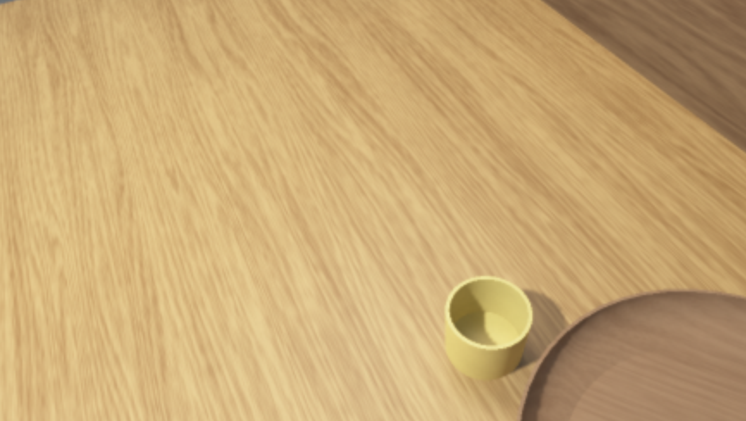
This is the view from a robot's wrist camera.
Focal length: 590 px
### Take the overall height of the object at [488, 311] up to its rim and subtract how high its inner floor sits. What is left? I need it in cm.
3.3

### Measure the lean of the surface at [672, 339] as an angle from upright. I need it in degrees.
68

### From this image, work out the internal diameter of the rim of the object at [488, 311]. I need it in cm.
4.3

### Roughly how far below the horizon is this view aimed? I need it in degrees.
47

